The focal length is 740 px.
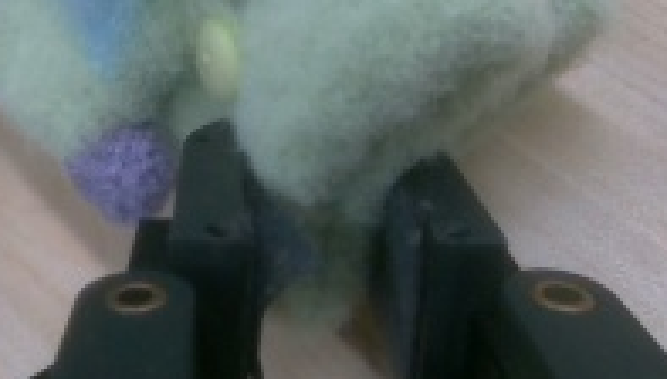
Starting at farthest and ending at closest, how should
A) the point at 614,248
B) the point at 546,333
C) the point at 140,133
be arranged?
1. the point at 614,248
2. the point at 140,133
3. the point at 546,333

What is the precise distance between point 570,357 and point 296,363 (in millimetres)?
51

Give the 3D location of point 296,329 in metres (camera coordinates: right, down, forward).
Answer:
(-0.006, 0.020, 0.107)

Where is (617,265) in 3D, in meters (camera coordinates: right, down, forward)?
(0.040, 0.011, 0.113)

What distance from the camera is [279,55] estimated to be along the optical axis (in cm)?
8.0

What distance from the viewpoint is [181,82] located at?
0.300ft

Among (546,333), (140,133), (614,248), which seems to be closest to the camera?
(546,333)

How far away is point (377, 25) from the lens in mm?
74

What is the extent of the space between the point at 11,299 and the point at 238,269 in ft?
0.26

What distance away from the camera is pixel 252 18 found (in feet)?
0.29

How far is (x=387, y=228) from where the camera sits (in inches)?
3.42

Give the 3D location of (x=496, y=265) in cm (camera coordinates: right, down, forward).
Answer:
(1.5, 0.7, 7.5)

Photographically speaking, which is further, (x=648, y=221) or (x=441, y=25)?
(x=648, y=221)

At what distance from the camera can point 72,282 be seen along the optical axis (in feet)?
0.42

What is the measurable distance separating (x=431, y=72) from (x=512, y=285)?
0.02m

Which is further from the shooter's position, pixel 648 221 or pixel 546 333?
pixel 648 221

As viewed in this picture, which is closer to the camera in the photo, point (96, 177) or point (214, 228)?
point (214, 228)

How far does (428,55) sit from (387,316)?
0.03 m

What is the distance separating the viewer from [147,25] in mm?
100

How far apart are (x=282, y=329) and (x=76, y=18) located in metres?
0.05

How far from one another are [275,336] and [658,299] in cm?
5.3

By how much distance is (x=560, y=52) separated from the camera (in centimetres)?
9.2

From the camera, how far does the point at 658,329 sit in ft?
0.36
